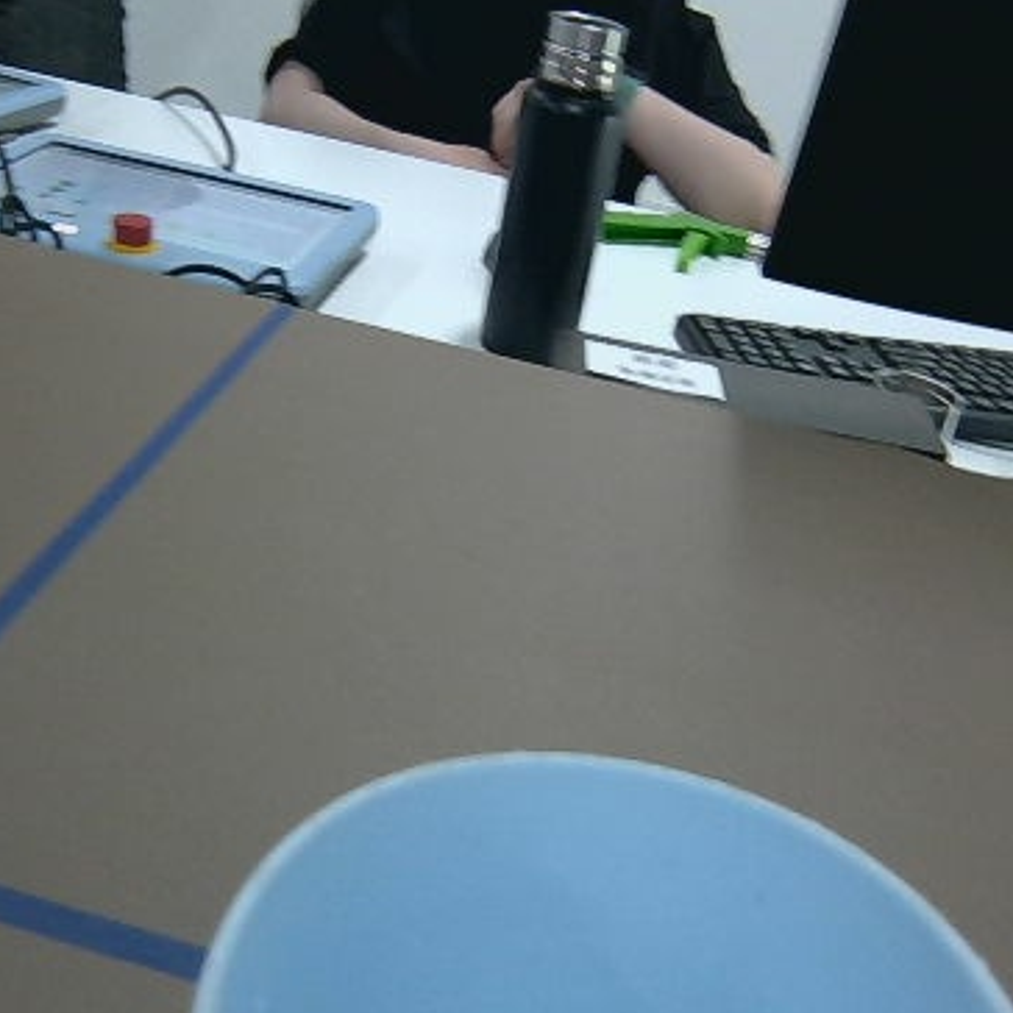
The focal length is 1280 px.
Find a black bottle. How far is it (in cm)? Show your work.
Position in the image: (569, 126)
Edge pixels: (511, 178), (604, 196)
Span in pixels = √((604 - 511)² + (196 - 178)²) = 95 px
True span ≈ 6.1 cm
Depth = focal length × true span / span in pixels = 1280 × 6.1 / 95 = 82.2 cm
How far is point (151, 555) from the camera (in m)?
0.449
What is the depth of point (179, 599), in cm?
43.0
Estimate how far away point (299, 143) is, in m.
1.252
